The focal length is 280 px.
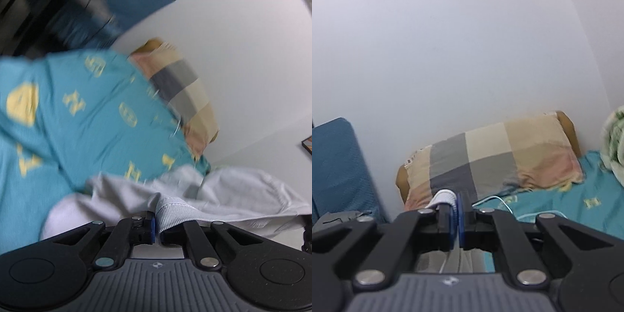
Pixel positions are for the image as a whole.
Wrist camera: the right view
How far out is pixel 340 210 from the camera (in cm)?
136.2

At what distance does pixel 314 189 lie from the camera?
1339 mm

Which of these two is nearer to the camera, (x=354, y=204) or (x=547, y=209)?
(x=547, y=209)

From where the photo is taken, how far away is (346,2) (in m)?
1.260

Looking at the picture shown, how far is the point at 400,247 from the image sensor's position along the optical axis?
72 mm

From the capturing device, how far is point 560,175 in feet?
3.040

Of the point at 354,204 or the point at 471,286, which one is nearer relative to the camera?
the point at 471,286

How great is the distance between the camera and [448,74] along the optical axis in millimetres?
1301

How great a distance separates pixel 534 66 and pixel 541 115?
0.274 m

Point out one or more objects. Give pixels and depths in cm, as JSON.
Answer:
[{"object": "checked pillow", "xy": [496, 158], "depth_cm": 106.4}, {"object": "teal sheet", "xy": [592, 203], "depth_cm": 68.4}]

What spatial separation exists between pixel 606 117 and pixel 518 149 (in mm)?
591

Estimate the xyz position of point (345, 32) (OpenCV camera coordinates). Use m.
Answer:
(-0.664, -0.670, 1.292)

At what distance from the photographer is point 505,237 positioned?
0.266ft

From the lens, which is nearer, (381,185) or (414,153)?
(414,153)

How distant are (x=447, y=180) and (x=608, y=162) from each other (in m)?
0.593

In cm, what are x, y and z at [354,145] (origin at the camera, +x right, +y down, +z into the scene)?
(-60.3, -4.8, 138.0)

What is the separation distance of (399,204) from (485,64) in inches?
33.42

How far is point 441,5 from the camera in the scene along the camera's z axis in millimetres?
1245
